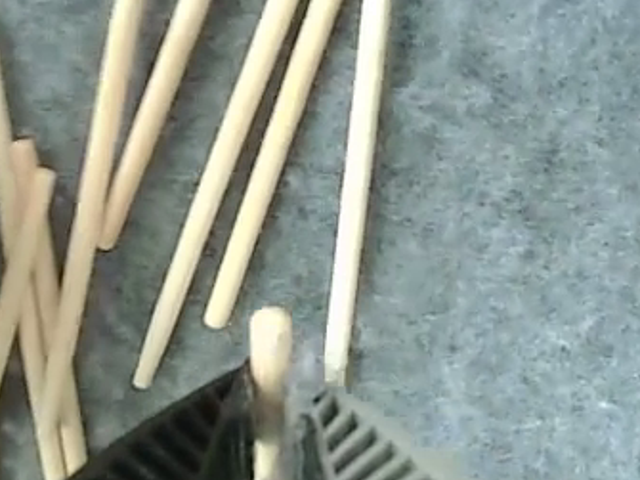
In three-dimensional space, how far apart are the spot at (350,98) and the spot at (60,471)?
approx 123 mm

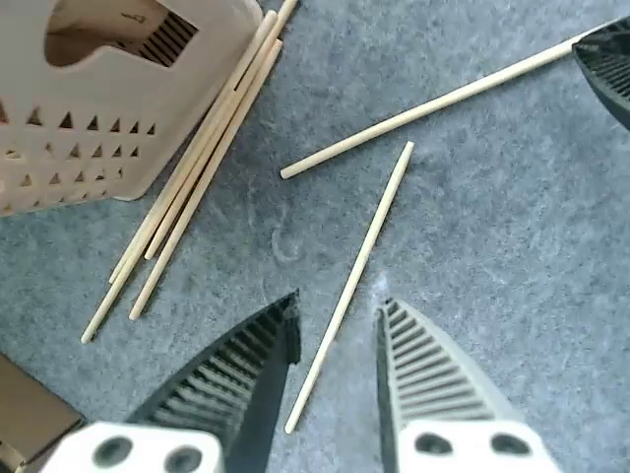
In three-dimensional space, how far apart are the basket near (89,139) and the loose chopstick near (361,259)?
approx 149 mm

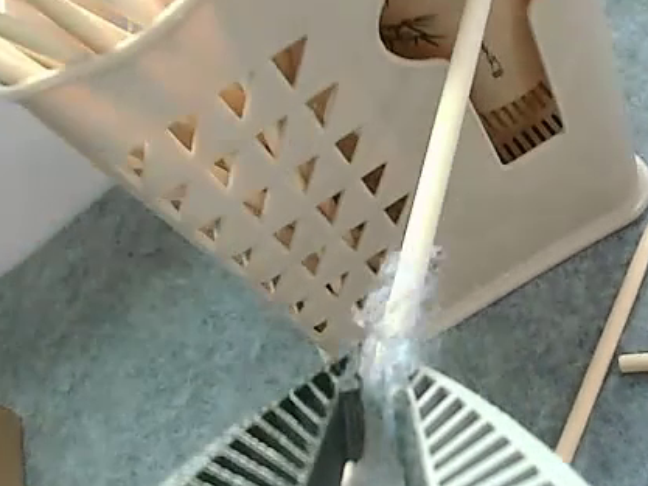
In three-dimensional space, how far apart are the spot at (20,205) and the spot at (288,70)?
approx 307 mm

